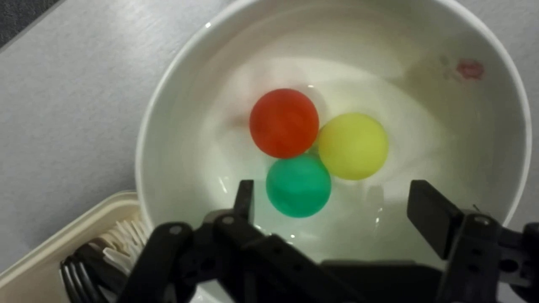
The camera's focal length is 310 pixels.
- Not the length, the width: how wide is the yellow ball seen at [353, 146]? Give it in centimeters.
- 4.2 centimeters.
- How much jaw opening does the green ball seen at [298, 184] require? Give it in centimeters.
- 4.1 centimeters.
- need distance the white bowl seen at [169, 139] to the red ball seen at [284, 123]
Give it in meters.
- 0.064 meters.
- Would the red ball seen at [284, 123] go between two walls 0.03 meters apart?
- No.
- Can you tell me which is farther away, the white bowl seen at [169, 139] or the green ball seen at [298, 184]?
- The green ball.
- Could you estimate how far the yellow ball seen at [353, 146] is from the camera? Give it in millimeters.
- 181 millimeters.
